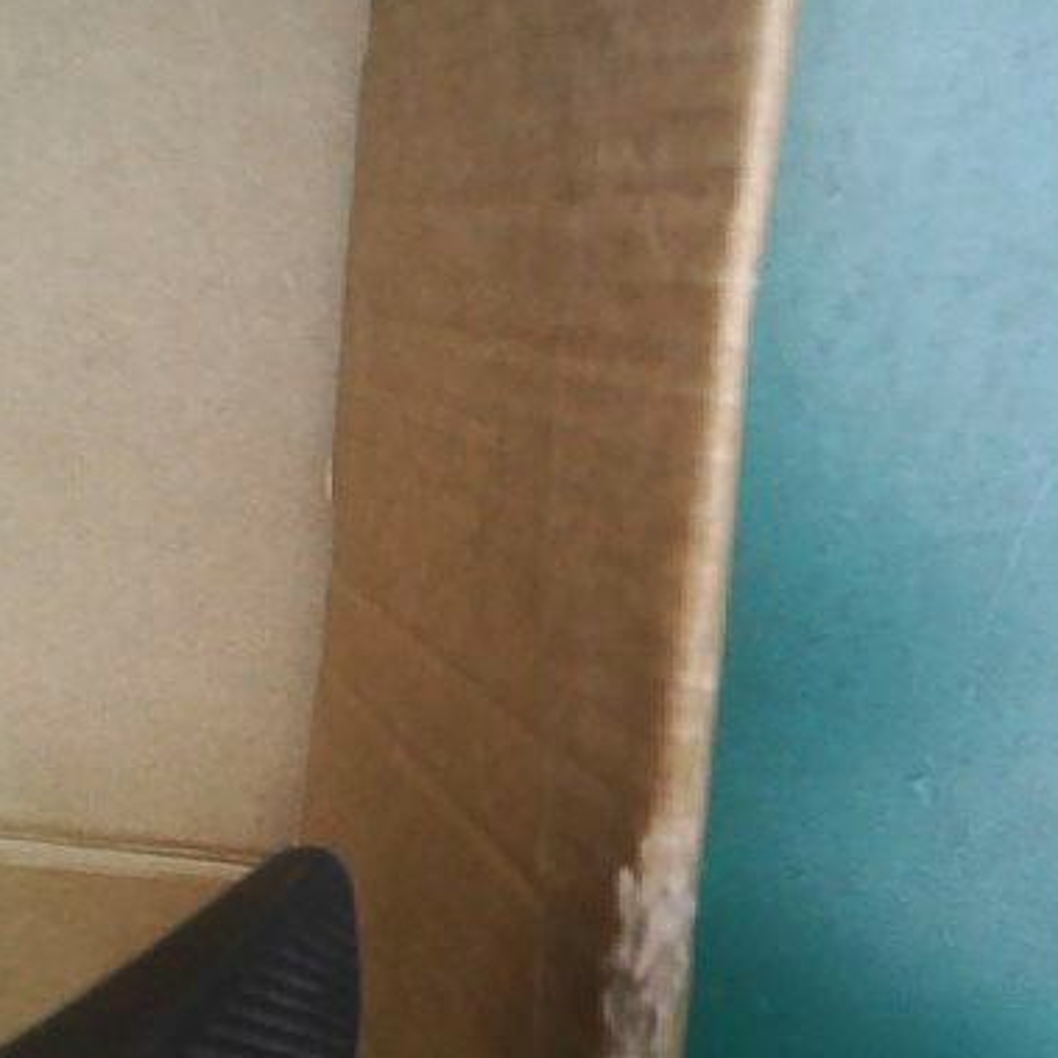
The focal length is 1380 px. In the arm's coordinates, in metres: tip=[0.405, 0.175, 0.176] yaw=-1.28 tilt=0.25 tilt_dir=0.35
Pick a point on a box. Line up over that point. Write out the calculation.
Box: pixel (171, 635)
Going straight down, the gripper lands at: (747, 741)
Offset right in the picture: about -0.083 m
Offset up in the picture: about 0.016 m
Picture right, in the arm's axes = (cos(yaw), sin(yaw)) = (cos(-1.28), sin(-1.28)) = (0.287, -0.958)
Picture up, in the arm's axes = (-sin(yaw), cos(yaw)) = (0.958, 0.287)
Move = offset right * picture right + offset up * picture up = -0.083 * (0.287, -0.958) + 0.016 * (0.958, 0.287) = (-0.008, 0.084) m
Goal = tip + move = (0.405, 0.175) + (-0.008, 0.084) = (0.397, 0.259) m
Length of the move = sqrt((-0.008)^2 + 0.084^2) = 0.084 m
Lined up to begin with (within 0.02 m)? 0.084 >= 0.02, so no
